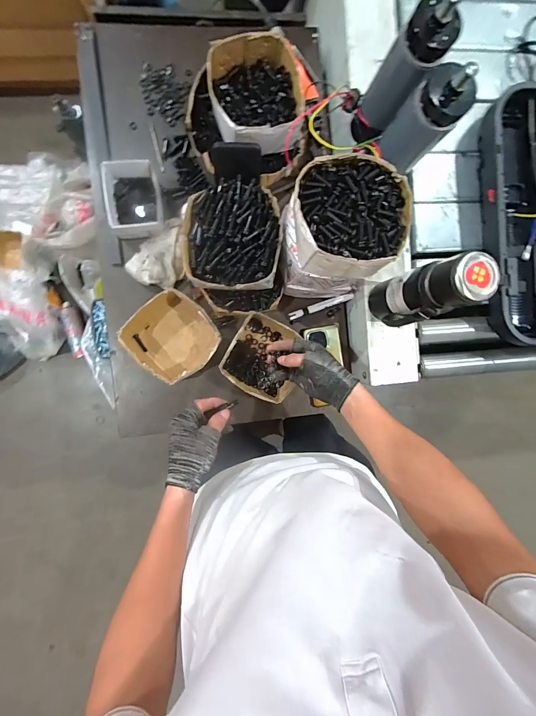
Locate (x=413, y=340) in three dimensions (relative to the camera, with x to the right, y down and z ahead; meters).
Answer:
(0.291, -0.035, 0.653)

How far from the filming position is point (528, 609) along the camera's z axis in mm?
252

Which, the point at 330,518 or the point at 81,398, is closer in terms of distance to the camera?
the point at 330,518

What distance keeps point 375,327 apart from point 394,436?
0.263 m

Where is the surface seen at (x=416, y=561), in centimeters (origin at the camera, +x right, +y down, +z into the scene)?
(12.8, 17.5, 28.2)

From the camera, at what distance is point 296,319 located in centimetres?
68.5

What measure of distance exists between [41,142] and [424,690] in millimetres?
1973

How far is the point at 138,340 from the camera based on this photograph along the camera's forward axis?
0.641 m

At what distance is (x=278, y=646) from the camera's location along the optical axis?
0.732 ft

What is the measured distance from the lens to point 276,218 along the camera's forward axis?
1.675ft

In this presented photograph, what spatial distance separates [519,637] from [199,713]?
8.97 inches

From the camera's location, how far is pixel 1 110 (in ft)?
4.214

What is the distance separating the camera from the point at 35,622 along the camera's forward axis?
1.253 metres

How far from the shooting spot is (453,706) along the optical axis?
7.28 inches

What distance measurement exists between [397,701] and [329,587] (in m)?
0.076

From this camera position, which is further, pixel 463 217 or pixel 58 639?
pixel 58 639

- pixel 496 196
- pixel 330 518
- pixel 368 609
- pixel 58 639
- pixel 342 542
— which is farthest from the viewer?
pixel 58 639

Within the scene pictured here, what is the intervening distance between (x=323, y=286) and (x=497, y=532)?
40.4cm

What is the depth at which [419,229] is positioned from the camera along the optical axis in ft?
2.129

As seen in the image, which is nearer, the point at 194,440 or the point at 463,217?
the point at 194,440

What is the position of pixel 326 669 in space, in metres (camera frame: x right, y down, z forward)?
(0.037, 0.198, 0.208)

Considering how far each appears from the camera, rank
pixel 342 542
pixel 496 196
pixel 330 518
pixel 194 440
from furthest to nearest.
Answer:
pixel 496 196 > pixel 194 440 > pixel 330 518 > pixel 342 542

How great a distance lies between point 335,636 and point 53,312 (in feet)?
4.361
